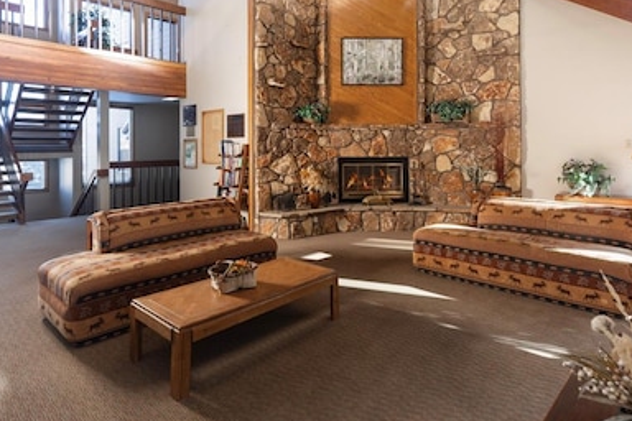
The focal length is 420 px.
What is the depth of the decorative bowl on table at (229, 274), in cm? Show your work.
Opposite edges: (208, 274), (257, 274)
Physical size: about 31.2 cm
Size in the image = 257 - 208 = 49 px
Distance = focal length * physical size / size in the image = 420 * 31.2 / 49 = 267.4 cm
